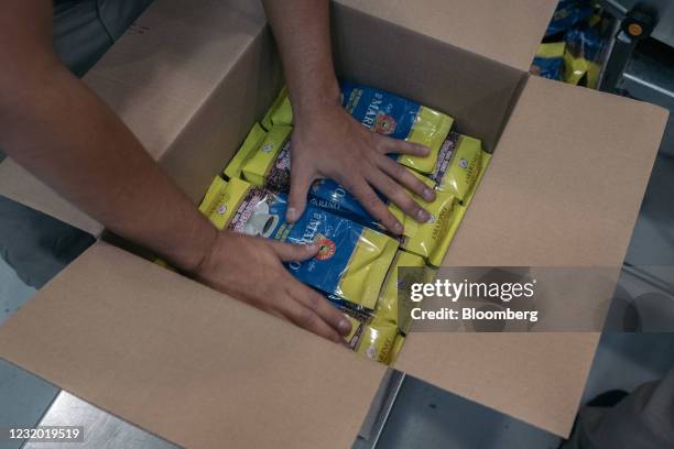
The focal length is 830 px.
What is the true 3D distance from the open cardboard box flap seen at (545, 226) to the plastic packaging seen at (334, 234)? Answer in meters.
0.280 meters
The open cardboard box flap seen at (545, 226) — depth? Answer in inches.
33.5 inches
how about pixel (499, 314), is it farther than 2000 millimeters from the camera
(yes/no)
no
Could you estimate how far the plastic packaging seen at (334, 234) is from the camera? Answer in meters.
1.027 meters
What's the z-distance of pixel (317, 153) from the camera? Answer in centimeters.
103.9 centimeters
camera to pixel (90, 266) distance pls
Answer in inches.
33.2 inches
